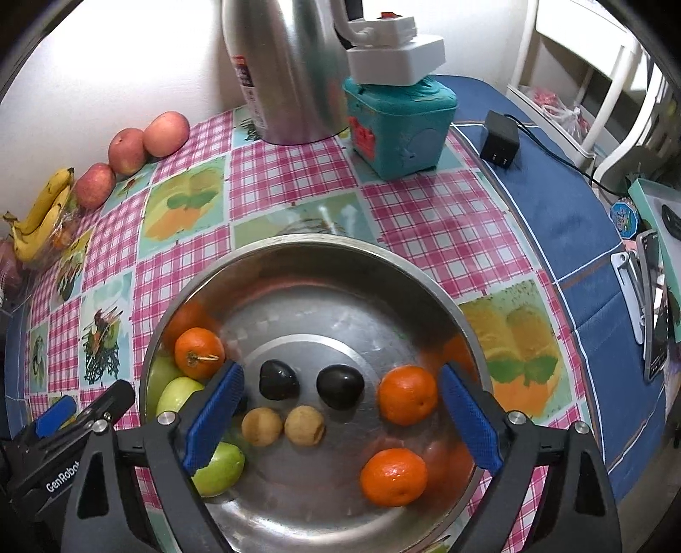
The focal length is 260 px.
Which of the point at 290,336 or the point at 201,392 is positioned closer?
the point at 201,392

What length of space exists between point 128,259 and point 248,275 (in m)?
0.179

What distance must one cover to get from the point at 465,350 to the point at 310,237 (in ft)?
0.393

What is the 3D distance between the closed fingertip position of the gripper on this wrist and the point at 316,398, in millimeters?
50

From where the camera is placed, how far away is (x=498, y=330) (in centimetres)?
16.6

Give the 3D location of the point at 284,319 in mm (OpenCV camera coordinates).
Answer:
(-39, 19, 183)

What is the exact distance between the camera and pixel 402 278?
15.6cm

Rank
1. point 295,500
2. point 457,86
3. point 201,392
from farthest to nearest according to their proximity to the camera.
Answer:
point 457,86, point 295,500, point 201,392

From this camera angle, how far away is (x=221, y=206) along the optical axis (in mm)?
227

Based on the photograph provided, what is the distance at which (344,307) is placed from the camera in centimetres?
18.0

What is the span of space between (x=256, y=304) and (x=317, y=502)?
5.88 inches

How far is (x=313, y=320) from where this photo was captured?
0.594 feet

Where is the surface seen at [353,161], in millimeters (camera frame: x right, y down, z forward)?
(14, -130, 236)

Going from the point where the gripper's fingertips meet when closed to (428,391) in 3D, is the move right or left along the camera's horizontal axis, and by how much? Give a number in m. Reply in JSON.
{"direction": "right", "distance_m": 0.048}

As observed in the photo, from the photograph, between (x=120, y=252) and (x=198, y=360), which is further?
(x=120, y=252)

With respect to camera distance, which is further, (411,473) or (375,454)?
(375,454)

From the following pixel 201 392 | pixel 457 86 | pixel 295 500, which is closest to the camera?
pixel 201 392

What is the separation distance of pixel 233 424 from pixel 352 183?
22.2 cm

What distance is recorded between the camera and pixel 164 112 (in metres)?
0.265

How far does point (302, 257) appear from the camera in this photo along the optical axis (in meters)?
0.173

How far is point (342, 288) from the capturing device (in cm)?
17.9

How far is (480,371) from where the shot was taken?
0.129 metres

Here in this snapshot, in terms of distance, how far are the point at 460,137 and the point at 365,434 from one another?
1.041 ft

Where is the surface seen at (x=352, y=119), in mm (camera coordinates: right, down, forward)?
(12, -153, 194)

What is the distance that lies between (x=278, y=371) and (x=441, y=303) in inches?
4.17

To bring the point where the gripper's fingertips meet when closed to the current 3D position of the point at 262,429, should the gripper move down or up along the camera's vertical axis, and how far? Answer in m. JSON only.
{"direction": "down", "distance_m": 0.046}

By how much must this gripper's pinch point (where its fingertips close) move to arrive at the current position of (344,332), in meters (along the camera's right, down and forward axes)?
(0.003, -0.010, 0.047)
